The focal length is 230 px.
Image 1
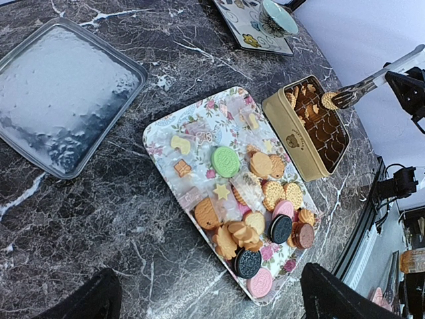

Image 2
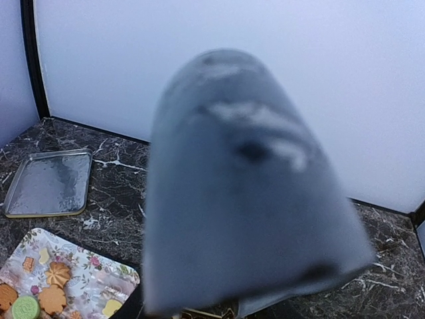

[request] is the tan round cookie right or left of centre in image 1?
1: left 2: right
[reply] 2
